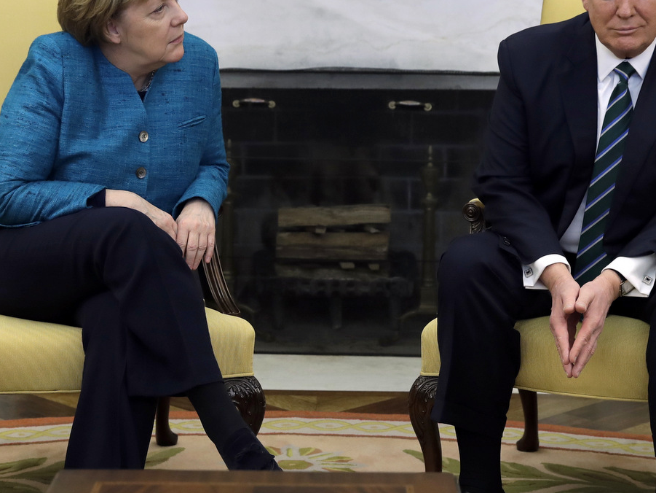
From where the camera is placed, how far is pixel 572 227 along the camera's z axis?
2.06m

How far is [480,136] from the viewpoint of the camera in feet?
11.1

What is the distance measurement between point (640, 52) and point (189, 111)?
870 mm

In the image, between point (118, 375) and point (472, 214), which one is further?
point (472, 214)

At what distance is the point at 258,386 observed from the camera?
1.97 meters

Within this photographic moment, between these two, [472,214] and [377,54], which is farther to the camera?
[377,54]

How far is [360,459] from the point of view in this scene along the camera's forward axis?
2456 mm

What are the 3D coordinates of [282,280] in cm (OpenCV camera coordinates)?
(-15, 11, 347)

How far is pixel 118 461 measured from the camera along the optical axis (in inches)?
71.0

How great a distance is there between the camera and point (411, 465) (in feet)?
7.96

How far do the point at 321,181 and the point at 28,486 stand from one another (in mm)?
1508

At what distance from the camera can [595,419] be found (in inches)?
112

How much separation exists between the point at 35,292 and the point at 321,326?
5.52 feet

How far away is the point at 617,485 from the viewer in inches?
91.5

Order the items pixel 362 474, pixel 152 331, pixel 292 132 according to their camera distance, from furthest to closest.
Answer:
1. pixel 292 132
2. pixel 152 331
3. pixel 362 474

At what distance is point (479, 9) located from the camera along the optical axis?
347cm

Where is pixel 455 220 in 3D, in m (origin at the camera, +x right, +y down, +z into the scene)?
(0.41, -0.08, 3.46)

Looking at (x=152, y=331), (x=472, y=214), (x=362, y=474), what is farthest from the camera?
(x=472, y=214)

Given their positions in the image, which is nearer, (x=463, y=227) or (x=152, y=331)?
(x=152, y=331)

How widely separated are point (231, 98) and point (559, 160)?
60.6 inches

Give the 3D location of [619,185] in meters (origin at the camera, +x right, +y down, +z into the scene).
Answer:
(0.54, -0.11, 1.99)

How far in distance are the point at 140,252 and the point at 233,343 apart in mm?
249

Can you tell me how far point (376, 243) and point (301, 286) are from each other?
0.92ft
